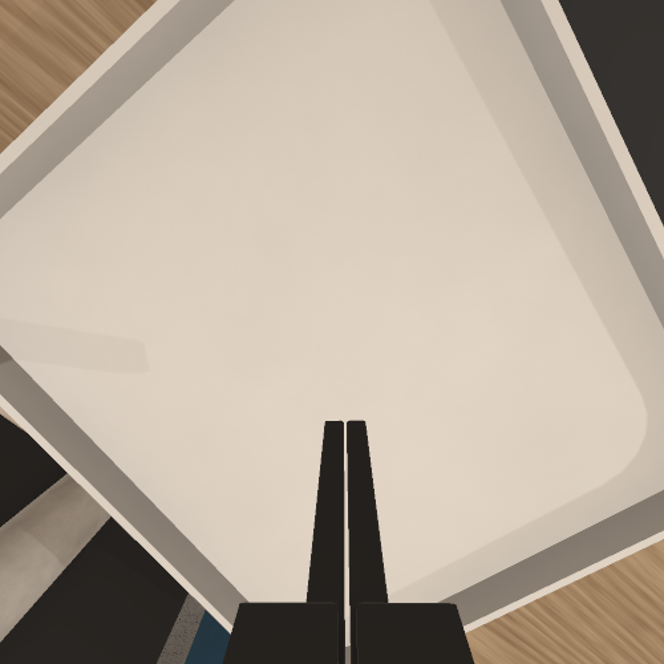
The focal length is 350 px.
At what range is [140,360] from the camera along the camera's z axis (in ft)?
0.591

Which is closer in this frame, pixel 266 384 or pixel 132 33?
pixel 132 33

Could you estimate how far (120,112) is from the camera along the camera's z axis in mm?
154

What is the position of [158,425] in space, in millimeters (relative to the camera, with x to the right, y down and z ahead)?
(-93, 51, 188)

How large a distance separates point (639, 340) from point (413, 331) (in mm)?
110

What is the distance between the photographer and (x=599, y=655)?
0.218 metres

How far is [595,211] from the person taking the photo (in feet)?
0.509

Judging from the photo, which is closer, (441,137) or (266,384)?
(441,137)

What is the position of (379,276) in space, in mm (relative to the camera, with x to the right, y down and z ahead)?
(23, -26, 165)

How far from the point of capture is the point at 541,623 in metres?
0.214

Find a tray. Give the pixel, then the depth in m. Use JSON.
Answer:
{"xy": [344, 279], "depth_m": 0.166}

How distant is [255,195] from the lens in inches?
6.28

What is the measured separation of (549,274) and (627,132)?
66mm

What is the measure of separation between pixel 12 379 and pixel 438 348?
213 mm

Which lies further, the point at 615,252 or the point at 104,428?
the point at 104,428

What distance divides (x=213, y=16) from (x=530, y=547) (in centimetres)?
30.4

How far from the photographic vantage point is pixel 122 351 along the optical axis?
17.9 cm

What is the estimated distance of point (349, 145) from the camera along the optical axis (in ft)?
0.503
